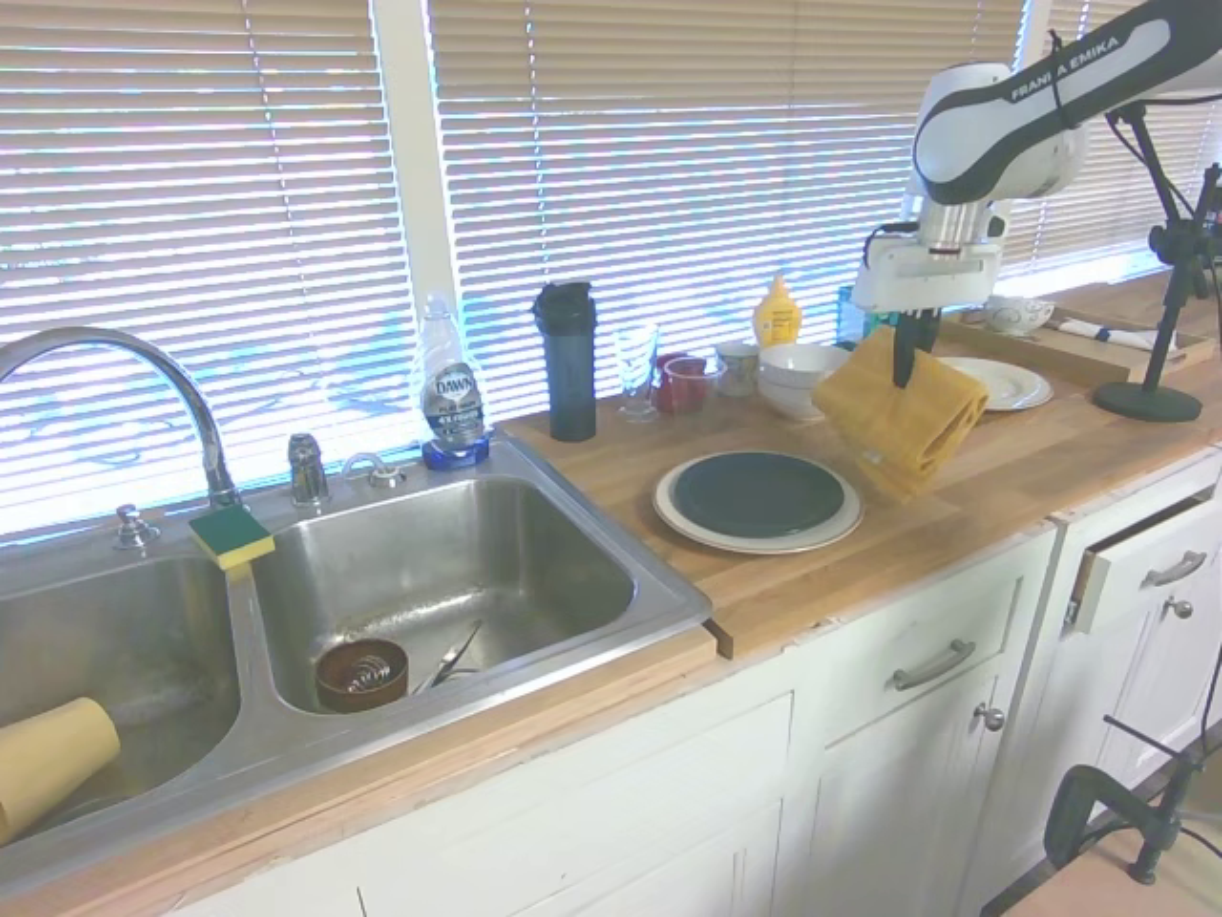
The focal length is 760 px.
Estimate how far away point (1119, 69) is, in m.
0.587
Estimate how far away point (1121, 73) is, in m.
0.586
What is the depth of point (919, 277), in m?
0.860
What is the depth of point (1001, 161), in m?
0.673
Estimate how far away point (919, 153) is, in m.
0.723
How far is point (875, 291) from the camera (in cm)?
83.9
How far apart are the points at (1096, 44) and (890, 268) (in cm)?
27.6
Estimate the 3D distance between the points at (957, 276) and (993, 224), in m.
0.065
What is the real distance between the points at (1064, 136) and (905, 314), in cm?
23.8
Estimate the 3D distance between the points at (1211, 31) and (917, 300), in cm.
36.0
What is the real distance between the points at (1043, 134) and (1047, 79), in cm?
4.3
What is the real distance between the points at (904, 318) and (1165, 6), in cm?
38.4
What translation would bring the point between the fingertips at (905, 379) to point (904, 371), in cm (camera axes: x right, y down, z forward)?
-0.7, -0.8, -1.1
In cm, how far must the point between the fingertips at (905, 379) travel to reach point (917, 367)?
2.1
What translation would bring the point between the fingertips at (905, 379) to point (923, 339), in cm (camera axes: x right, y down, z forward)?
0.9, -4.5, -3.0
